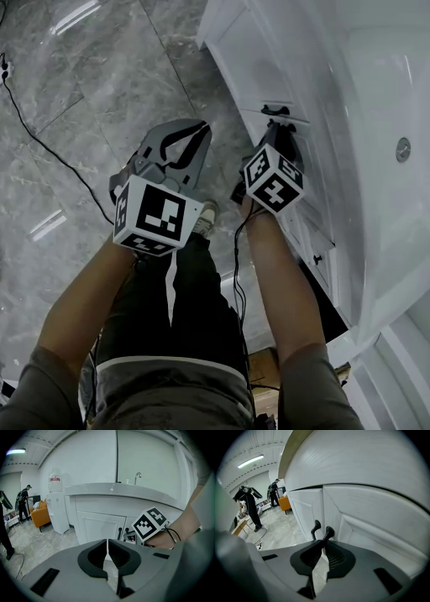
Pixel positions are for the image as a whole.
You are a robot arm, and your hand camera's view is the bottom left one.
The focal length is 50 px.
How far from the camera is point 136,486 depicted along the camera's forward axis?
0.161 m

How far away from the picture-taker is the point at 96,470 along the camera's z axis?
580mm

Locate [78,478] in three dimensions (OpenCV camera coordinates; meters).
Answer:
(-0.480, -0.623, 0.666)

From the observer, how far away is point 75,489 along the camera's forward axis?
20.4 cm

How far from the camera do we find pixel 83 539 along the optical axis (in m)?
0.370

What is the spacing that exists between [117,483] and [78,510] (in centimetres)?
25.8

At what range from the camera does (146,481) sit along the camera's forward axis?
61.2cm

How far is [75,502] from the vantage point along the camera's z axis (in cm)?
26.6

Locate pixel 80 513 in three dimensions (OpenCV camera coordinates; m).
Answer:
(-0.157, -0.014, 0.284)

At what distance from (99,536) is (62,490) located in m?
1.217

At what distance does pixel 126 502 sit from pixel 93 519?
19.6cm

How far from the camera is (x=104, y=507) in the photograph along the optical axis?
9.62 inches

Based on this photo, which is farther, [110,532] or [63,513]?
[63,513]

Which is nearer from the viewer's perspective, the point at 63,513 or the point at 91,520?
the point at 91,520

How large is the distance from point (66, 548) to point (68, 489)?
91.1cm

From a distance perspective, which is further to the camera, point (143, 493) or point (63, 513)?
point (63, 513)

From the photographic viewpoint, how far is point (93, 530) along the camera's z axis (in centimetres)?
31.2
